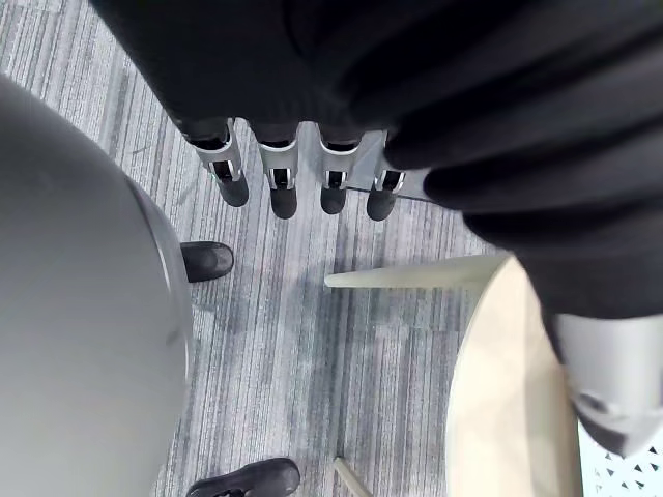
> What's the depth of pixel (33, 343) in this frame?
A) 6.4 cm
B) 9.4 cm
B
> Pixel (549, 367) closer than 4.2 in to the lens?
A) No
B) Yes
A
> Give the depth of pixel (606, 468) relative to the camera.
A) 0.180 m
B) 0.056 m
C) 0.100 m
A
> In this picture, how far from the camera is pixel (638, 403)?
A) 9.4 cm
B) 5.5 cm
A
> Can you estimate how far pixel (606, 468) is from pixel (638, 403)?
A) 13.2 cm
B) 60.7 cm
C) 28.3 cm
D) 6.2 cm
A
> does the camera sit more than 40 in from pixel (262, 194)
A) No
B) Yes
A
